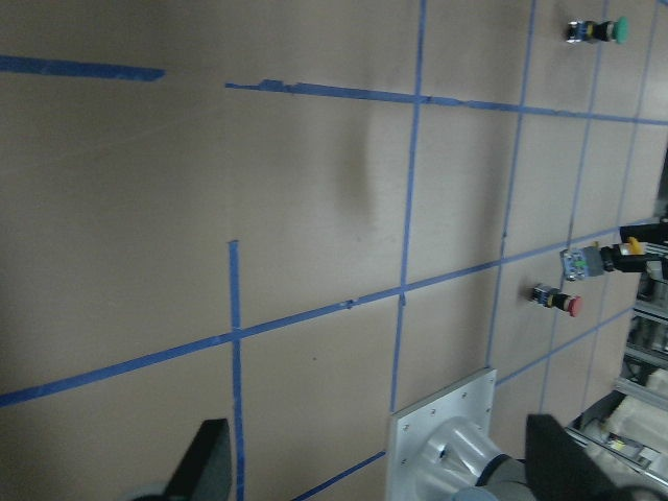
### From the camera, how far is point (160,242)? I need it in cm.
I'd estimate 41.8 cm.

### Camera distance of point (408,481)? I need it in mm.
It's about 720 mm away.

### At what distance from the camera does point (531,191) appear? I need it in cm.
Maybe 75.3 cm.

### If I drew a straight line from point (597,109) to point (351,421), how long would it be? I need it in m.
Approximately 0.647 m.

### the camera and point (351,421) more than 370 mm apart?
yes

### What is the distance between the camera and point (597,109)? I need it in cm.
That's 81.6 cm.

